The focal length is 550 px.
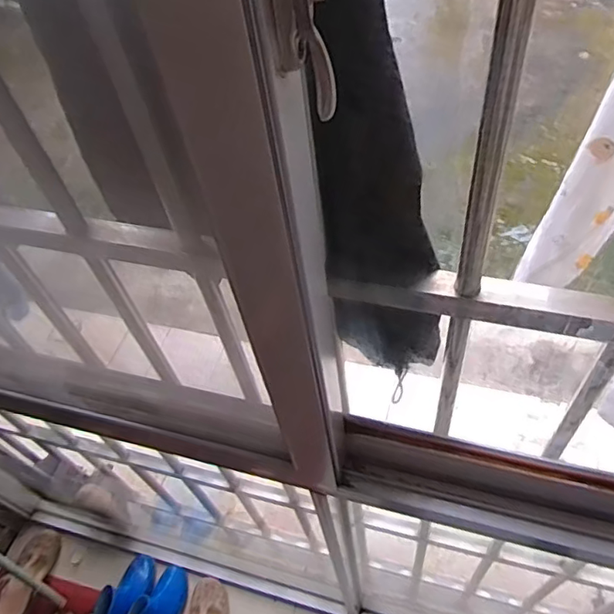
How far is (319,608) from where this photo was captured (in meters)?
1.36

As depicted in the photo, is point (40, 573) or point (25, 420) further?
point (40, 573)

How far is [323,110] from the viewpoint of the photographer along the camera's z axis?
0.23 metres

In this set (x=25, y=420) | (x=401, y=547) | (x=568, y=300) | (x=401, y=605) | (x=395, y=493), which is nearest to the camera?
(x=568, y=300)

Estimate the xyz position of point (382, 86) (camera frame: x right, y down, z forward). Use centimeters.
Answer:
(4.5, -12.9, 32.2)

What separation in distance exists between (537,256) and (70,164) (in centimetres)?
54.6

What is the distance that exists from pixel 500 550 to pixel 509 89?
848 mm

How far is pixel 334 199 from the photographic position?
1.258ft

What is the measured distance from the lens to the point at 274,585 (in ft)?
4.65

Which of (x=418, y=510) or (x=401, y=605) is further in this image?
(x=401, y=605)

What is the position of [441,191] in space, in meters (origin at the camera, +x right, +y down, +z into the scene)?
(0.577, -0.494, 2.345)

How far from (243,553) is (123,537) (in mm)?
326

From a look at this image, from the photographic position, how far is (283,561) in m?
1.43

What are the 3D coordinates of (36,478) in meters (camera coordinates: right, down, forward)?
(-0.670, 0.426, 1.381)

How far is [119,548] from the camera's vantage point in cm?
146.5

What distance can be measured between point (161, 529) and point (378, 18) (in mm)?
1495

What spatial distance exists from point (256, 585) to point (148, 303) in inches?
43.36

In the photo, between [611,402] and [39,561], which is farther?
[39,561]

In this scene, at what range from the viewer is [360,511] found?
94.6cm

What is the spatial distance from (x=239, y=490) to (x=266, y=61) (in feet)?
3.03

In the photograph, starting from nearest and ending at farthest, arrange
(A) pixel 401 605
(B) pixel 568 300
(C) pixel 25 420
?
(B) pixel 568 300
(C) pixel 25 420
(A) pixel 401 605

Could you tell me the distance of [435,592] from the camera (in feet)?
4.34

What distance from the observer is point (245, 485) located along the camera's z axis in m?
1.01
